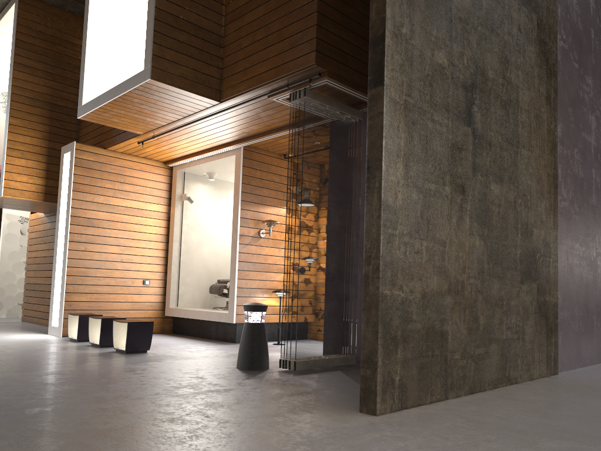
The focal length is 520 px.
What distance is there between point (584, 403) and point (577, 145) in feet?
12.4

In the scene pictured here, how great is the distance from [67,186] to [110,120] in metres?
1.84

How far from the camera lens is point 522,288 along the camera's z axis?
5269 millimetres

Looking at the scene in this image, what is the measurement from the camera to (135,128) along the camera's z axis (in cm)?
740

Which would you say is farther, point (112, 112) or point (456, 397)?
point (112, 112)

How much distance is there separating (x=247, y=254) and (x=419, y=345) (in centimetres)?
447

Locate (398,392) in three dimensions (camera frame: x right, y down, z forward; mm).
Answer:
(706, 1013, 3733)

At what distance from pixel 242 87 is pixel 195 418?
13.0ft

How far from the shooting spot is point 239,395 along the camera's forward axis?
13.4ft

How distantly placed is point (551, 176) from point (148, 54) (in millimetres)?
4704

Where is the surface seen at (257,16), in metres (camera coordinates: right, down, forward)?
(-0.49, -2.65, 5.87)

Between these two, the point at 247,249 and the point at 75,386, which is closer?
the point at 75,386

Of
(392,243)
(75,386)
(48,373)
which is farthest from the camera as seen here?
(48,373)

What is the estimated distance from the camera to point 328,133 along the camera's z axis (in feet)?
18.9

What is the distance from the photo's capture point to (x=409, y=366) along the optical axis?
383 cm

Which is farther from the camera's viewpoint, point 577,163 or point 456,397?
point 577,163

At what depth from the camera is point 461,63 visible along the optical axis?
4520mm

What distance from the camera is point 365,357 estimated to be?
144 inches

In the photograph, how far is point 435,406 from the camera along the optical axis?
3.93m

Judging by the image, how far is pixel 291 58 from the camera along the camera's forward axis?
5.38 metres

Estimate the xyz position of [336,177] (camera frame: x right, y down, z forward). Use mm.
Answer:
(406, -836, 5841)

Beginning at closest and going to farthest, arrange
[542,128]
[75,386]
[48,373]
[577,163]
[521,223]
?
[75,386]
[48,373]
[521,223]
[542,128]
[577,163]

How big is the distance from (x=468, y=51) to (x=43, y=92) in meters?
7.52
